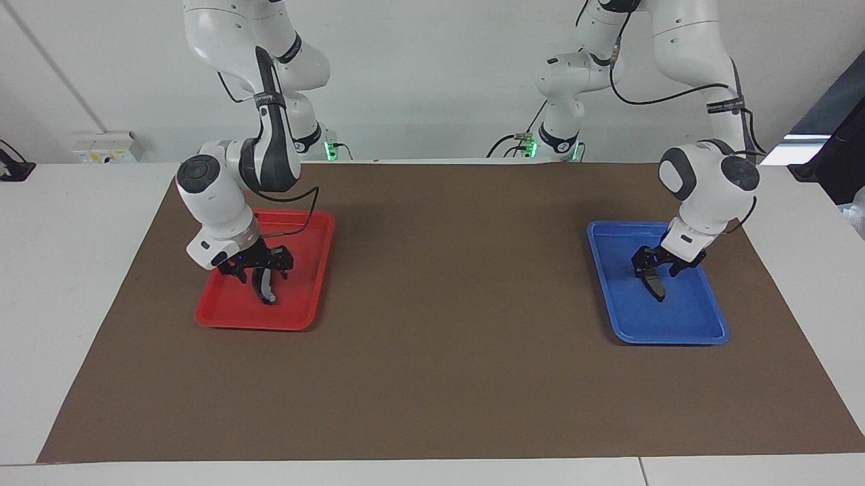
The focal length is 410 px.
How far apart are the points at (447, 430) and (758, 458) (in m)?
0.602
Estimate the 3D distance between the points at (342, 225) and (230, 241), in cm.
38.0
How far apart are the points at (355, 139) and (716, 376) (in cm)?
163.5
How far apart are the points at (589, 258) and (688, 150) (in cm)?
34.1
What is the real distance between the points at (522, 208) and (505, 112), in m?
0.865
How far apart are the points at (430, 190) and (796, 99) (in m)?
1.852
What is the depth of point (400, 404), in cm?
84.0
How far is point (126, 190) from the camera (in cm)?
115.9
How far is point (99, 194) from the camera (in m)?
1.148
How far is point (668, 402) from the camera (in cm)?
85.2
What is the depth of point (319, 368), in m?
0.879
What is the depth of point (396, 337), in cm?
92.2
